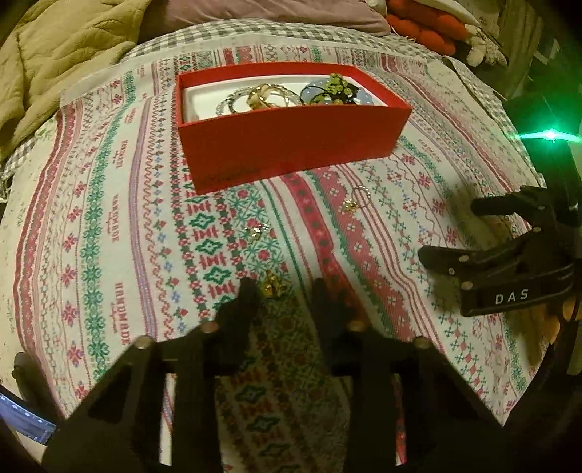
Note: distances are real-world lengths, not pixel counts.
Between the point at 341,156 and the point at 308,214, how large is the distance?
0.061m

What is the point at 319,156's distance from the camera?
16.0cm

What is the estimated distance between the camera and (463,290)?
0.085m

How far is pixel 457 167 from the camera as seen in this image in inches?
7.61

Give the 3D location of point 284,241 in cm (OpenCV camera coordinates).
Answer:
(0.1, 0.7, 13.6)

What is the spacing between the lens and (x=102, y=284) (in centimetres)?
10.9

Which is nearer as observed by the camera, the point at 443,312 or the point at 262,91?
the point at 443,312

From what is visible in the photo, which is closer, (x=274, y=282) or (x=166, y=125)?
(x=274, y=282)

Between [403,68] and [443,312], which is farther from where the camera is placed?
[403,68]

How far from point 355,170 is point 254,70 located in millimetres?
125

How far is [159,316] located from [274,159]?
12.2 centimetres

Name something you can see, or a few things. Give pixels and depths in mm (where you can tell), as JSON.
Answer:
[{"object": "charm", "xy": [351, 205], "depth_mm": 156}, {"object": "red box", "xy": [291, 142], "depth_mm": 138}, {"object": "pink pillow", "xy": [276, 14]}, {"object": "green light", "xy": [550, 135]}, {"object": "beige quilt", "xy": [65, 47]}]

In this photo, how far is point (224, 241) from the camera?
132mm

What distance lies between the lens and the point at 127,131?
0.572 feet

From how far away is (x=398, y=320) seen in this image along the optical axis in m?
0.115

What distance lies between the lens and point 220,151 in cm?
12.3

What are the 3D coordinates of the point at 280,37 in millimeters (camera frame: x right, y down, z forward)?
(-3, -333, 281)

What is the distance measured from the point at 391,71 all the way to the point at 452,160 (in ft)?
0.951
